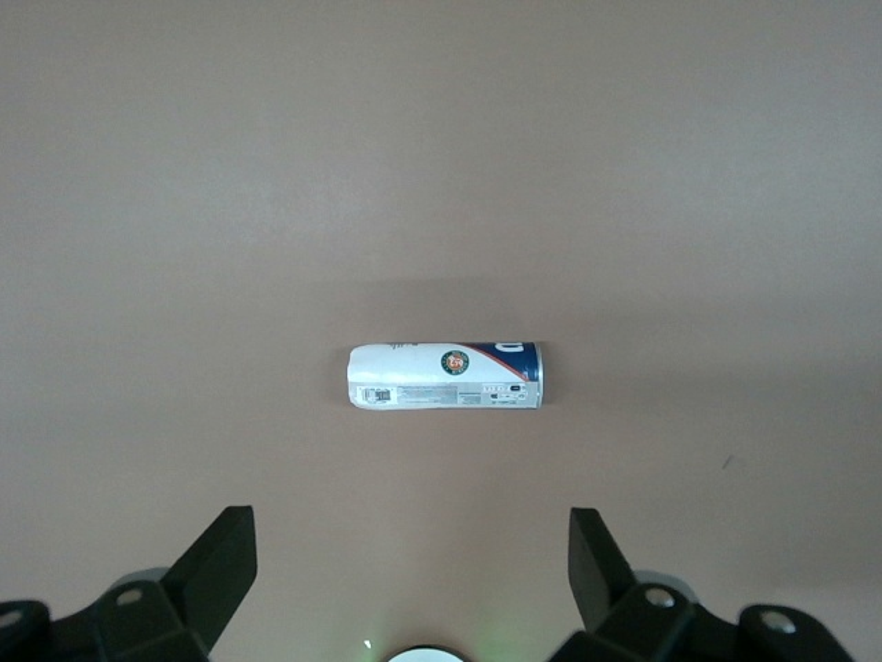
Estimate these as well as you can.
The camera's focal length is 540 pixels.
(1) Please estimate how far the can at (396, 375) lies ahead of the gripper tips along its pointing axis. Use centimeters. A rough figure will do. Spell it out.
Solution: Forty-one centimetres
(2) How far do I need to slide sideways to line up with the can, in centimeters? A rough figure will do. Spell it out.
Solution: Left four centimetres
